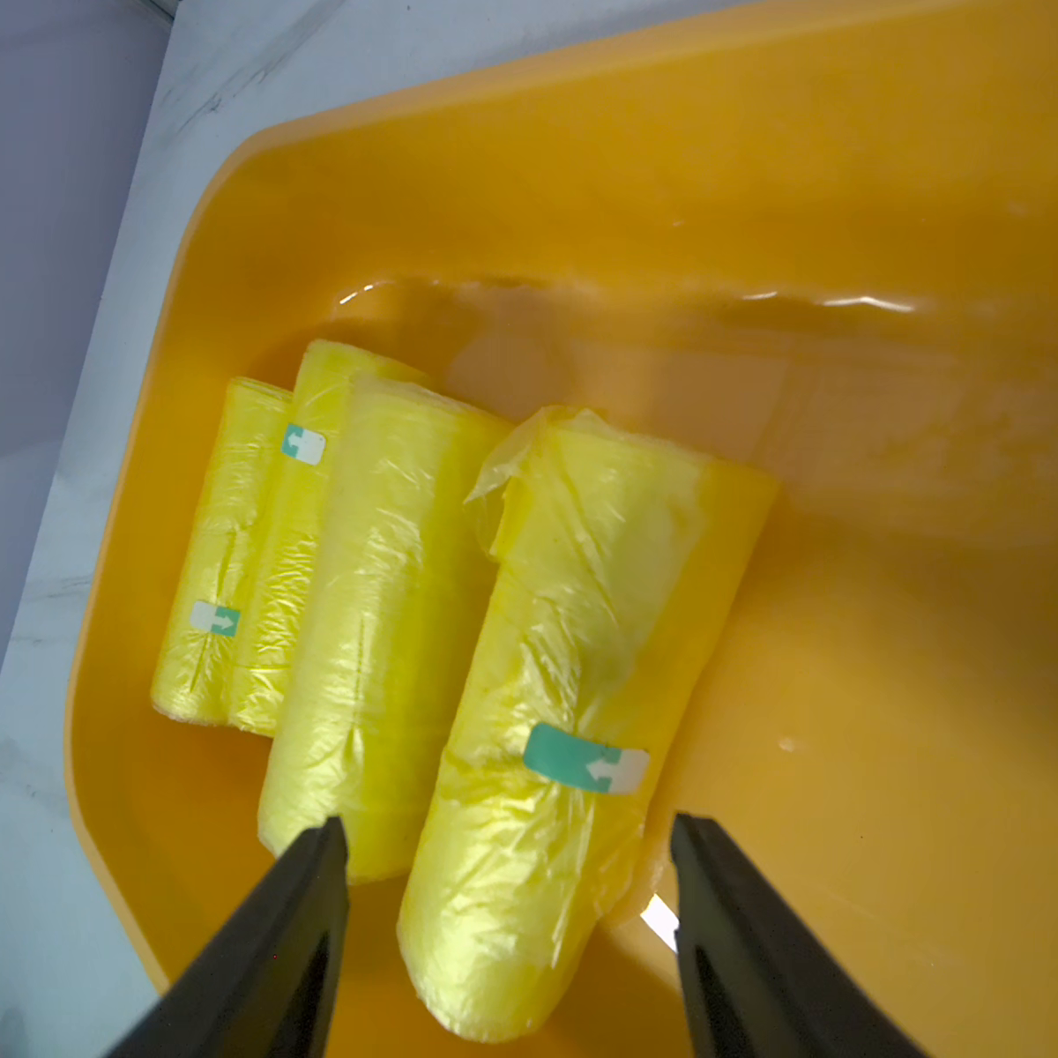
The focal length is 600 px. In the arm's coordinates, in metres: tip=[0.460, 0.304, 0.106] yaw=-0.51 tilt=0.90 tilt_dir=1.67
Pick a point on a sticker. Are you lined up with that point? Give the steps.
Sticker: at (582, 765)
Spot straight below the gripper: (631, 805)
Offset right in the picture ~ -0.006 m
Offset up in the picture ~ 0.008 m
Picture right, in the arm's axes = (cos(yaw), sin(yaw)) = (cos(-0.51), sin(-0.51)) = (0.873, -0.488)
Picture up, in the arm's axes = (-sin(yaw), cos(yaw)) = (0.488, 0.873)
Move = offset right * picture right + offset up * picture up = -0.006 * (0.873, -0.488) + 0.008 * (0.488, 0.873) = (-0.001, 0.010) m
New position = tip + move = (0.460, 0.304) + (-0.001, 0.010) = (0.459, 0.314) m
Distance to move = sqrt((-0.001)**2 + 0.010**2) = 0.010 m
Lined up (within 0.02 m)? 0.010 < 0.02, so yes
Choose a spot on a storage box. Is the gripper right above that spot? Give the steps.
Storage box: at (994, 686)
Spot straight below the gripper: (631, 805)
Offset right in the picture ~ 0.069 m
Offset up in the picture ~ 0.025 m
Picture right, in the arm's axes = (cos(yaw), sin(yaw)) = (cos(-0.51), sin(-0.51)) = (0.873, -0.488)
Picture up, in the arm's axes = (-sin(yaw), cos(yaw)) = (0.488, 0.873)
Move = offset right * picture right + offset up * picture up = 0.069 * (0.873, -0.488) + 0.025 * (0.488, 0.873) = (0.072, -0.012) m
New position = tip + move = (0.460, 0.304) + (0.072, -0.012) = (0.532, 0.292) m
Distance to move = sqrt(0.072**2 + (-0.012)**2) = 0.073 m
Lined up (within 0.02 m)? 0.073 >= 0.02, so no
